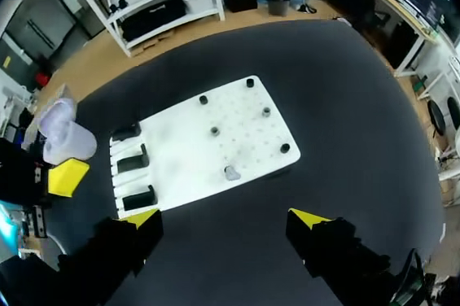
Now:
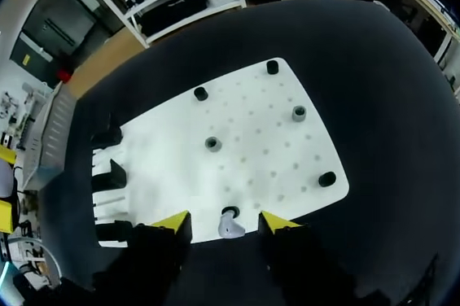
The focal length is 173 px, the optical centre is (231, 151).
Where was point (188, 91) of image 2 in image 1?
[193, 98]
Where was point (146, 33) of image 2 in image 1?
[127, 38]
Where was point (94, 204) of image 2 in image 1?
[116, 185]
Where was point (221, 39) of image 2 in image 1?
[213, 59]
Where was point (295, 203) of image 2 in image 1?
[266, 164]
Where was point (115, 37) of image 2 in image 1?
[94, 41]
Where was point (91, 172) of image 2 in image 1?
[109, 160]
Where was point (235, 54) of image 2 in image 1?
[224, 71]
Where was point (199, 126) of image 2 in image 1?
[204, 121]
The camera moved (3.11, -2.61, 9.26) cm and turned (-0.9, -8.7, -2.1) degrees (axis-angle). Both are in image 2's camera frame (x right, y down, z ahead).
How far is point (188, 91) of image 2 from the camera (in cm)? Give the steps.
Same point in image 1: (193, 98)
Lens distortion: too large to triangulate
Estimated depth ≈ 18.6 cm
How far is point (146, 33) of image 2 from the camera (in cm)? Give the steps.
Same point in image 1: (127, 38)
Lens distortion: too large to triangulate
Estimated depth ≈ 137.3 cm
